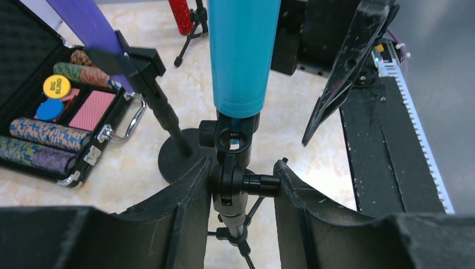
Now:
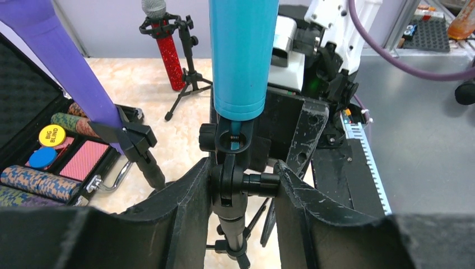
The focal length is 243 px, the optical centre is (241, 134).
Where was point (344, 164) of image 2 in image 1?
[377, 104]
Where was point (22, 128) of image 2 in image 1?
[24, 80]
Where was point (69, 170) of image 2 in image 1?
[78, 120]
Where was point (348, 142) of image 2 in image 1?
[381, 80]
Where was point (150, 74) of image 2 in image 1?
[155, 18]
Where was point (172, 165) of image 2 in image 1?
[185, 113]
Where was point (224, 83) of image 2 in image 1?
moved
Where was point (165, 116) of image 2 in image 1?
[174, 61]
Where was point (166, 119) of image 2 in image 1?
[176, 65]
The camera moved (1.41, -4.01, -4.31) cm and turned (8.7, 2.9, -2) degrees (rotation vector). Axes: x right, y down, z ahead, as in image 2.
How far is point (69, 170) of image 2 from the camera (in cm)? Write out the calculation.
In image 1: (78, 120)
Lens distortion: small
With the camera's turn undone = (78, 120) rotated by (-8.7, -2.9, 2) degrees = (59, 151)
Shift in y = 151 - 170 = -19 px
Pixels from centre = 151 - 134 = 17 px
Depth = (focal length × move down - pixels from centre × move ahead) / shift = (243 × (-4.01) - 17 × (-4.31)) / (-19) = (-974.43 - (-73.27)) / (-19) = -901.16 / (-19) = 47.4 cm
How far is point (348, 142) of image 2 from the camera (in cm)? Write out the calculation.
In image 1: (381, 80)
Lens distortion: small
With the camera's turn undone = (381, 80) rotated by (-8.7, -2.9, 2) degrees = (364, 123)
Shift in y = 123 - 142 = -19 px
Pixels from centre = 123 - 134 = -11 px
Depth = (focal length × move down - pixels from centre × move ahead) / shift = (243 × (-4.01) - (-11) × (-4.31)) / (-19) = (-974.43 - 47.41) / (-19) = -1021.84 / (-19) = 53.8 cm
